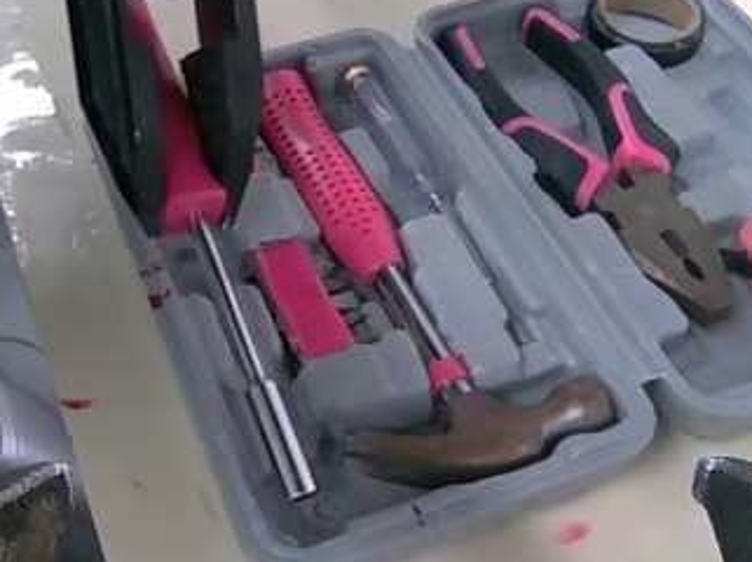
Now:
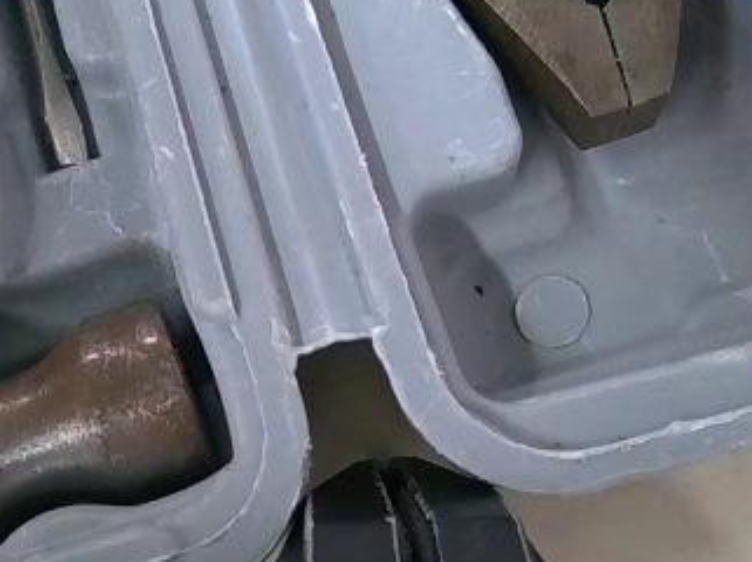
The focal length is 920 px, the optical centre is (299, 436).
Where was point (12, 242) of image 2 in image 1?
[520, 366]
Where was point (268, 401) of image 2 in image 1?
[636, 396]
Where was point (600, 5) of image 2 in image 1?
[703, 280]
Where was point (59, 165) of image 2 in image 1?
[524, 343]
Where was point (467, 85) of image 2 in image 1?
[666, 307]
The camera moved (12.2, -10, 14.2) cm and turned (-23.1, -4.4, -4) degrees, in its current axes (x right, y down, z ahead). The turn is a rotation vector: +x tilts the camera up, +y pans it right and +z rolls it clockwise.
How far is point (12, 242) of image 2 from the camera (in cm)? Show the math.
Match in image 1: (520, 366)
Lens distortion: small
Corrected for the turn = (520, 366) rotated by (23.1, 4.4, 4) degrees = (648, -27)
Shift in x = 648 - 12 = 636 px
Pixels from centre = 648 - 299 = 349 px
Depth = (focal length · move right - pixels from centre · move ahead) / shift = (920 · 12.2 - 349 · 14.2) / 636 = (11224 - 4955.8) / 636 = 6268.2 / 636 = 9.9 cm
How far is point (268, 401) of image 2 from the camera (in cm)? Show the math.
Match in image 1: (636, 396)
Lens distortion: small
Corrected for the turn = (636, 396) rotated by (23.1, 4.4, 4) degrees = (776, 18)
Shift in x = 776 - 268 = 508 px
Pixels from centre = 776 - 299 = 477 px
Depth = (focal length · move right - pixels from centre · move ahead) / shift = (920 · 12.2 - 477 · 14.2) / 508 = (11224 - 6773.4) / 508 = 4450.6 / 508 = 8.8 cm
